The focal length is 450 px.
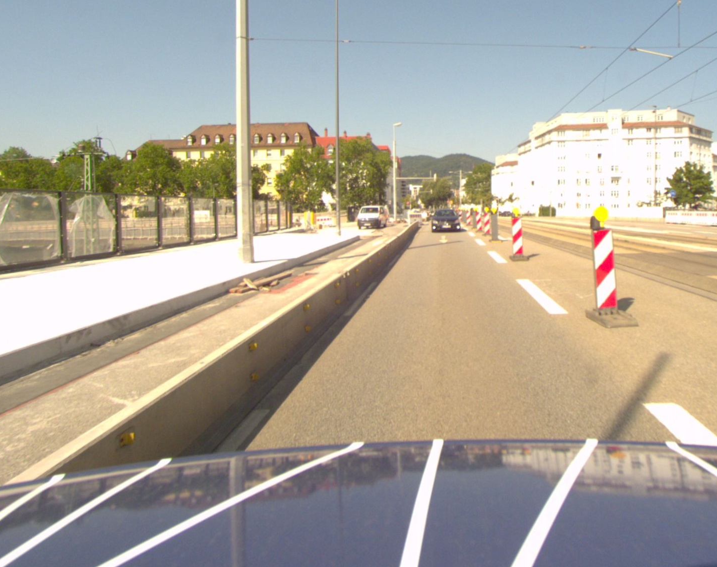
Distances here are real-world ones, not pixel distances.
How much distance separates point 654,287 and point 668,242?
912 centimetres

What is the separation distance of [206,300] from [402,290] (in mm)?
3630

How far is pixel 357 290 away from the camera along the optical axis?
852cm

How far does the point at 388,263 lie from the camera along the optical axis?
43.6ft

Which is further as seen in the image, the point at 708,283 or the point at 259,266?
the point at 259,266

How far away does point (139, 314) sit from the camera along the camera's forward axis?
25.3 feet

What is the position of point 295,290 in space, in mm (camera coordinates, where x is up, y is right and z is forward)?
(-116, -1309, 10587)

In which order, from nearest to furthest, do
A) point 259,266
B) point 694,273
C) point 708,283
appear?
1. point 708,283
2. point 694,273
3. point 259,266

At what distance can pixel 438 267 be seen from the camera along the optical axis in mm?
12333

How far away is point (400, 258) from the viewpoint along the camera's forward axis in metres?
15.2

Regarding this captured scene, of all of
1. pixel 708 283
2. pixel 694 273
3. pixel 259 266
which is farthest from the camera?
pixel 259 266

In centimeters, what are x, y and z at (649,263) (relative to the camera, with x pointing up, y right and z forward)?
(42, 693, 989)

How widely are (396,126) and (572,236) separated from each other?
3930cm

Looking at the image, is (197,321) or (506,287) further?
(506,287)

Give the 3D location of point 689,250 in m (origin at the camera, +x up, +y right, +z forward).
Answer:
(0.88, 9.82, 12.08)

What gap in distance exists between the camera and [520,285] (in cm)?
905

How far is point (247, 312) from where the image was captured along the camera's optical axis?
8.19 meters

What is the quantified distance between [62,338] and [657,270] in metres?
10.3

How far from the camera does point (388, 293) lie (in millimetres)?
9102

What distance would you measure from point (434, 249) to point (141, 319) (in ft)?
38.7

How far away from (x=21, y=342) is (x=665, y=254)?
13.5 m

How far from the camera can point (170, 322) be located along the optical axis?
8.09 meters

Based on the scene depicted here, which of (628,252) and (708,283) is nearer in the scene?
(708,283)
